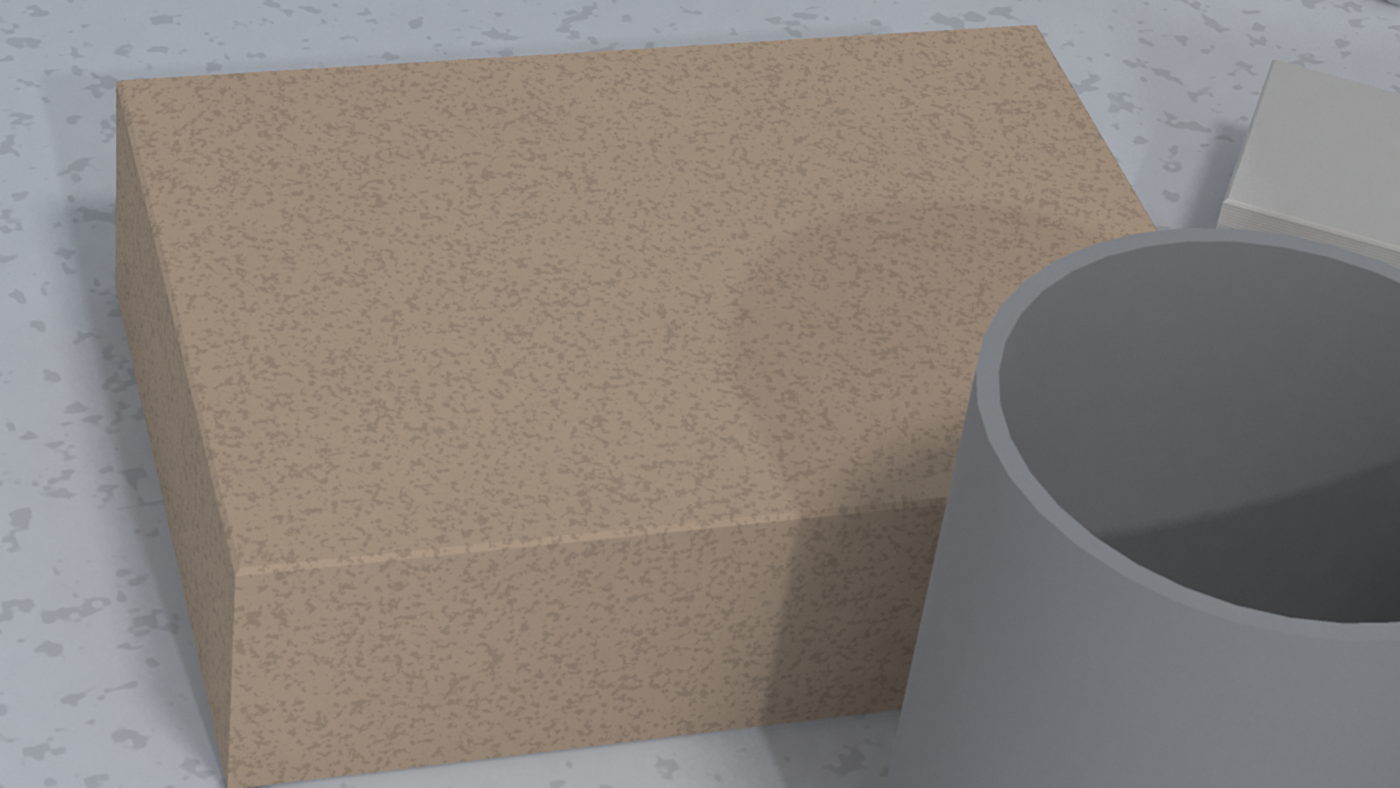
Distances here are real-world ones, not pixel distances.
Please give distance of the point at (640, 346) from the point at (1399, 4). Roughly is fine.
Roughly 10 inches
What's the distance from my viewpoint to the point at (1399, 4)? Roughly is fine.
Roughly 28 inches
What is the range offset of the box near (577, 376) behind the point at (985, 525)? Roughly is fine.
Roughly 3 inches
